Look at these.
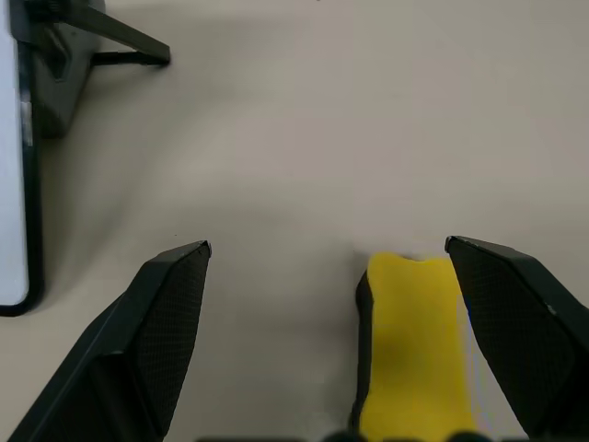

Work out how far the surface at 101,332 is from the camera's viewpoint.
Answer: 61 mm
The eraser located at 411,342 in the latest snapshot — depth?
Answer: 121 mm
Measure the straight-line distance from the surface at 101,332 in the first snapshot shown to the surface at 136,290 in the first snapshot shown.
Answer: 10 mm
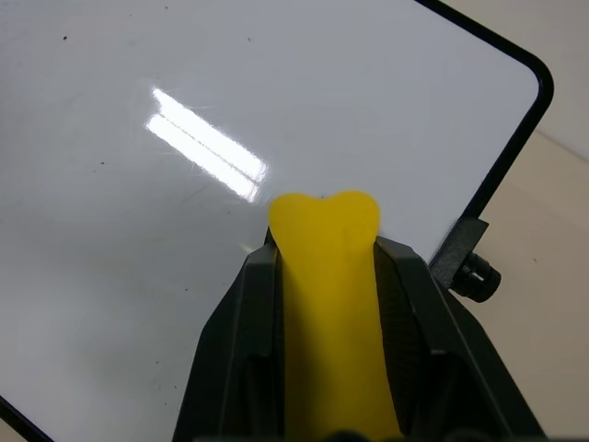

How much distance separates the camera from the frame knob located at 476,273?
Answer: 108 mm
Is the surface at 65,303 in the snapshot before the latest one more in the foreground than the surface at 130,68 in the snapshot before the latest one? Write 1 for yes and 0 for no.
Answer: 1
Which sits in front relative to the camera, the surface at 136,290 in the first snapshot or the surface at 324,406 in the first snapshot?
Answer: The surface at 136,290 in the first snapshot
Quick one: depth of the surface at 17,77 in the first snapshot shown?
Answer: 133 mm
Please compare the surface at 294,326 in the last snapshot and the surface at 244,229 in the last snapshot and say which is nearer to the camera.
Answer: The surface at 294,326 in the last snapshot
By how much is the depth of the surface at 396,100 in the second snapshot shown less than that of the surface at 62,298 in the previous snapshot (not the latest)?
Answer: 32 mm
